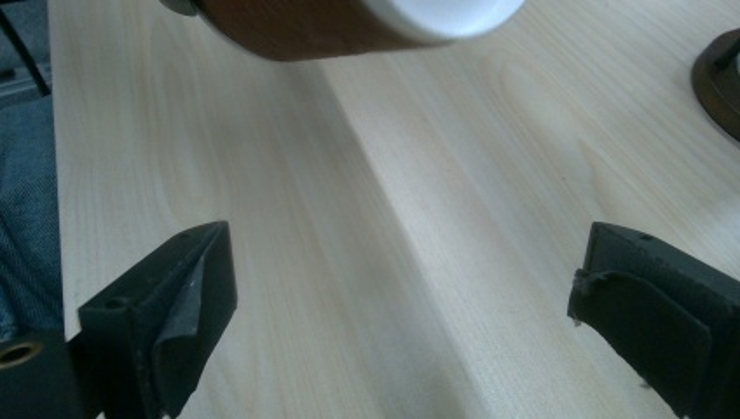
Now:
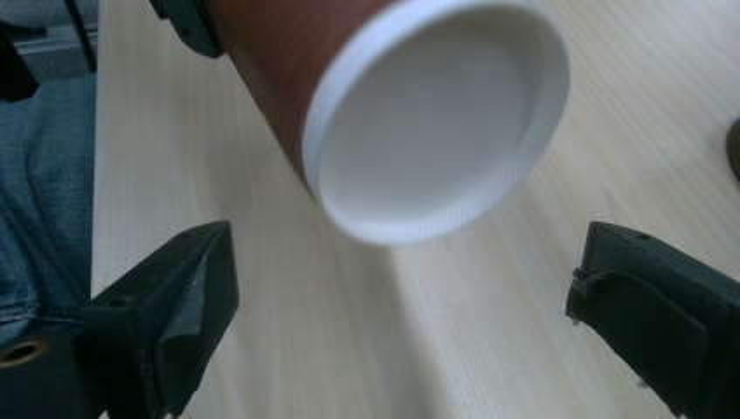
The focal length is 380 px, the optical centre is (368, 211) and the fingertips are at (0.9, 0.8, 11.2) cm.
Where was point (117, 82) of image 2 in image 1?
[74, 93]
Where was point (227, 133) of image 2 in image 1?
[191, 127]
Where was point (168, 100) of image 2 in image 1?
[128, 103]
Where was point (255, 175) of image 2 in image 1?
[223, 166]
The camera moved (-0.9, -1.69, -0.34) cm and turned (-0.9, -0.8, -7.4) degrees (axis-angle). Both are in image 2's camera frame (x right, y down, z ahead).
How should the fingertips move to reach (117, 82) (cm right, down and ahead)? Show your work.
Match in image 1: (74, 93)
Lens distortion: small
Without the rotation = (74, 93) rotated by (0.9, 0.8, 7.4) degrees = (99, 51)
Parallax in y = 51 − 82 = -31 px
Pixels from centre = 51 − 211 = -160 px
Depth = (focal length × move down − pixels from centre × move ahead) / parallax = (380 × (-1.69) − (-160) × (-0.34)) / (-31) = (-642.2 − 54.4) / (-31) = -696.6 / (-31) = 22.5 cm
Right of the camera ≈ -15.0 cm
Down from the camera ≈ -7.7 cm
Offset = (right, down, depth) − fingertips = (-15.0, -7.7, 22.5) − (0.9, 0.8, 11.2) = (-15.9, -8.5, 11.3) cm
Would the fingertips close on that exact spot? no
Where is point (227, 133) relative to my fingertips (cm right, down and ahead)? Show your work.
Match in image 1: (191, 127)
Lens distortion: small
Without the rotation = (191, 127) rotated by (0.9, 0.8, 7.4) degrees = (209, 100)
Parallax in y = 100 − 133 = -33 px
Pixels from centre = 100 − 211 = -111 px
Depth = (focal length × move down − pixels from centre × move ahead) / parallax = (380 × (-1.69) − (-111) × (-0.34)) / (-33) = (-642.2 − 37.74) / (-33) = -679.94 / (-33) = 20.6 cm
Right of the camera = (x − centre x) × depth / focal length = (227 − 368) × 20.6 / 380 = -7.6 cm
Down from the camera = (y − centre y) × depth / focal length = (133 − 211) × 20.6 / 380 = -4.2 cm
Offset = (right, down, depth) − fingertips = (-7.6, -4.2, 20.6) − (0.9, 0.8, 11.2) = (-8.5, -5.0, 9.4) cm
Would the fingertips close on that exact spot? no
